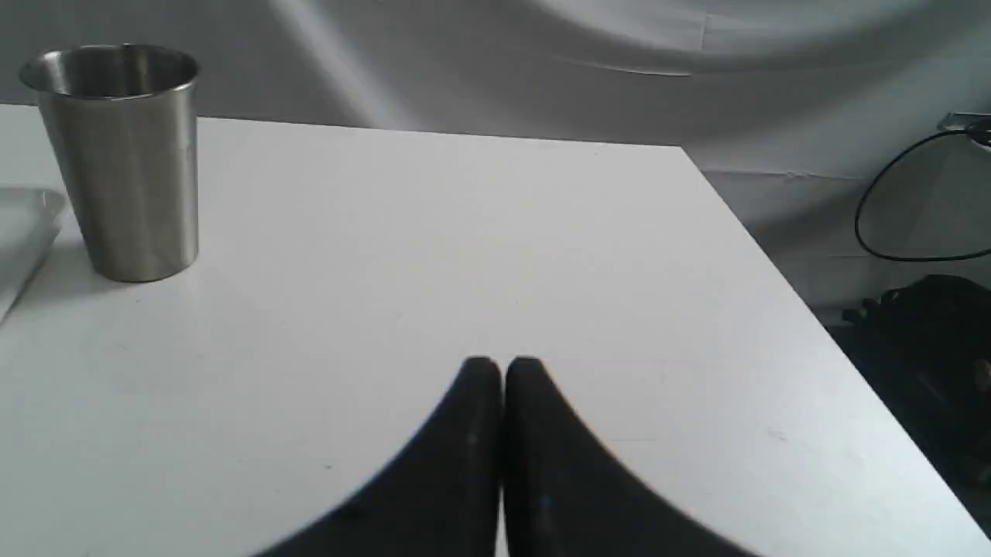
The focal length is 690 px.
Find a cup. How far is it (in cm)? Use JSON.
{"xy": [120, 158], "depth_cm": 37.4}
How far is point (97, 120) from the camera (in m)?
0.357
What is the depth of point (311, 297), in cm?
43.2
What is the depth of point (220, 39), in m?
0.891
